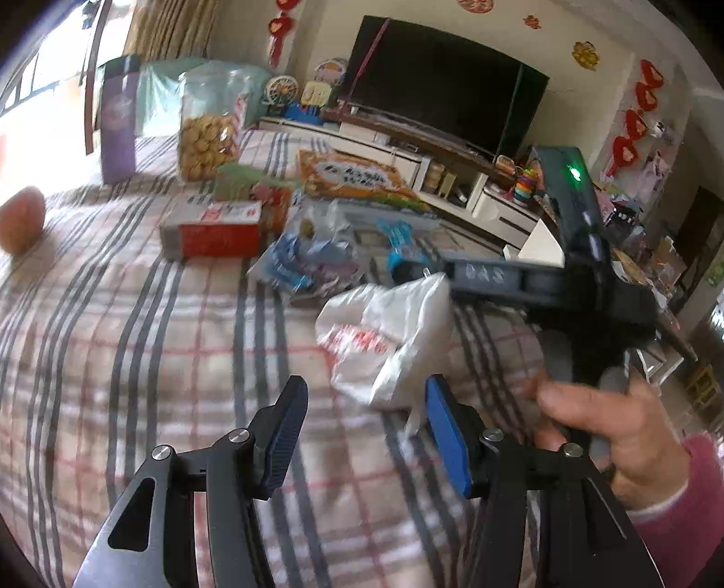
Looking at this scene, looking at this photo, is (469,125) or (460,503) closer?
(460,503)

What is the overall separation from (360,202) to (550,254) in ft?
3.376

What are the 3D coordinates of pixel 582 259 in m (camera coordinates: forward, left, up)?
(0.097, -0.098, 0.017)

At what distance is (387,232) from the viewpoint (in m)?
0.276

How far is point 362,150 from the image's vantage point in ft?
4.871

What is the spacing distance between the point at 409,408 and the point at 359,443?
38 mm

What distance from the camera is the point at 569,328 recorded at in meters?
0.100

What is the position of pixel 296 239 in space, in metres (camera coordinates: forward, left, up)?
(0.183, 0.044, 0.037)

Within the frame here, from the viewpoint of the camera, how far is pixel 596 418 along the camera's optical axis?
9.5 centimetres

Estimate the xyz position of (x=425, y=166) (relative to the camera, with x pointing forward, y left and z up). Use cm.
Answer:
(145.1, -35.4, 73.0)

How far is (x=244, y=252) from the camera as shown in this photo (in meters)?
0.204

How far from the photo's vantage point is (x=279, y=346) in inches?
6.51

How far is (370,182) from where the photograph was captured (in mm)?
346

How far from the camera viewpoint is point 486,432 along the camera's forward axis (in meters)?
0.075

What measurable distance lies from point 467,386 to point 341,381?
0.302 feet

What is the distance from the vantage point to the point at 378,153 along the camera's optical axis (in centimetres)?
147.2

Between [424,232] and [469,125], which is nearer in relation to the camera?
[424,232]

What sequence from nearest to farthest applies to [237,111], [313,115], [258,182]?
[258,182]
[237,111]
[313,115]

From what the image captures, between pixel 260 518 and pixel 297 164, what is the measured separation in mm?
368

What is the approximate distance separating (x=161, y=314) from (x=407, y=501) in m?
0.189

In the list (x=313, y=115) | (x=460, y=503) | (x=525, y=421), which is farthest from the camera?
(x=313, y=115)

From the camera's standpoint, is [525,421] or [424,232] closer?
[525,421]

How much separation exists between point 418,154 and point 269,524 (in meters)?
1.697
